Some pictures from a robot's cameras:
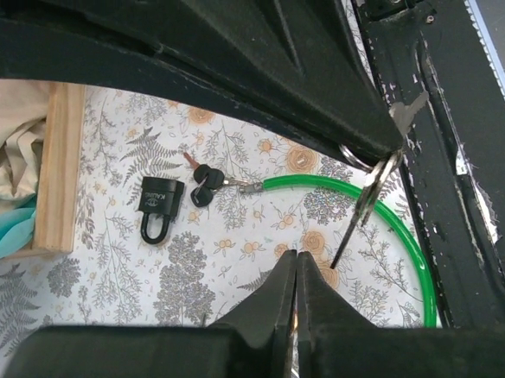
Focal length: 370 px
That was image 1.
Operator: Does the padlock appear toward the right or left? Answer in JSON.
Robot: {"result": "left"}
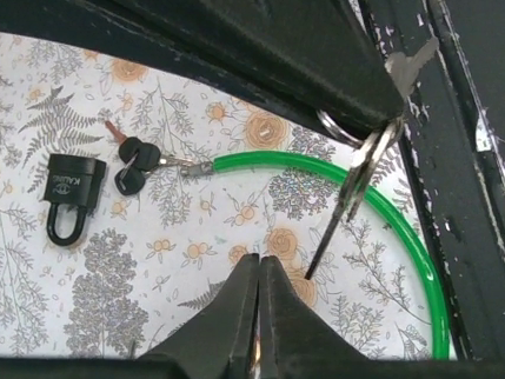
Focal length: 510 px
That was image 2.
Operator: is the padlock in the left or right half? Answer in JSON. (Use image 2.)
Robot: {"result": "left"}
